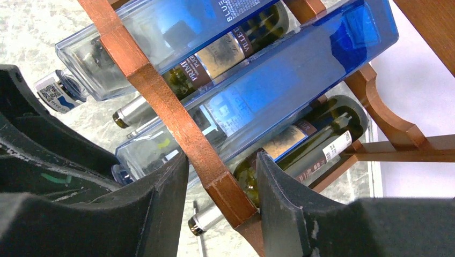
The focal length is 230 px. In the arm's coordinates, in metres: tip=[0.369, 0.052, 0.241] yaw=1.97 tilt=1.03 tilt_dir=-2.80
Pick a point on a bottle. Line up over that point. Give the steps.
Bottle: pixel (193, 74)
Spot straight below the gripper: (222, 156)
Error right in the picture ≈ -0.032 m
Error up in the picture ≈ 0.109 m
Picture right, in the arm's axes = (cos(yaw), sin(yaw)) = (cos(1.97), sin(1.97)) = (-0.389, 0.921)
Picture up, in the arm's axes = (-sin(yaw), cos(yaw)) = (-0.921, -0.389)
Move = error right × picture right + error up × picture up = -0.032 × (-0.389, 0.921) + 0.109 × (-0.921, -0.389) = (-0.088, -0.072) m
Goal = tip + move = (0.369, 0.052) + (-0.088, -0.072) = (0.281, -0.020) m
Length of the move = √((-0.088)² + (-0.072)²) = 0.114 m
Lined up to begin with (within 0.02 m)? 0.114 ≥ 0.02, so no
